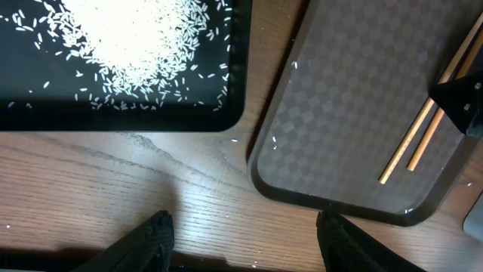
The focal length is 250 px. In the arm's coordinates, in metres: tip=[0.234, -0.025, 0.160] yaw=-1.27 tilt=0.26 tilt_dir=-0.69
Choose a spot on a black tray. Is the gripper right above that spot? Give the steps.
Black tray: pixel (31, 67)
Spot straight below the gripper: (208, 126)
Gap right in the image ≈ -0.146 m
Gap up in the image ≈ 0.052 m
Image right, in the arm's axes = (cos(yaw), sin(yaw)) = (cos(-1.27), sin(-1.27)) = (0.296, -0.955)
Image up, in the arm's axes = (-sin(yaw), cos(yaw)) = (0.955, 0.296)
Move = gap right × image right + gap up × image up = -0.146 × (0.296, -0.955) + 0.052 × (0.955, 0.296) = (0.006, 0.155) m
New position = tip + move = (0.234, -0.025) + (0.006, 0.155) = (0.240, 0.130) m
Distance to move = √(0.006² + 0.155²) = 0.155 m
Lined up (within 0.02 m)? 0.155 ≥ 0.02, so no
